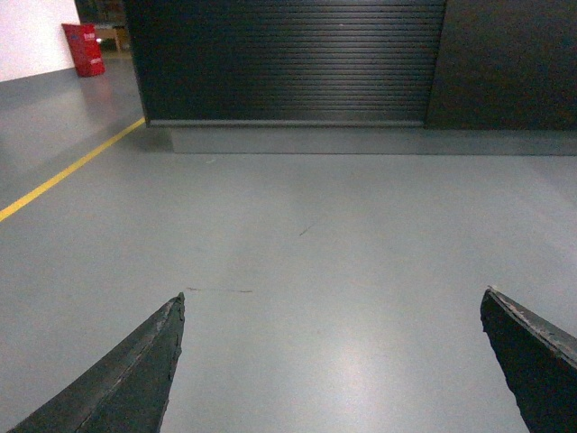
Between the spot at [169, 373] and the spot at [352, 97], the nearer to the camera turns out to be the spot at [169, 373].
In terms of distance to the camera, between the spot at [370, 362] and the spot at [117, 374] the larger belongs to the spot at [370, 362].
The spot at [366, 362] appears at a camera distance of 792 millimetres.
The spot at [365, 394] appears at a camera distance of 729 millimetres.
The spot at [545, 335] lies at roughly 79 millimetres from the camera.
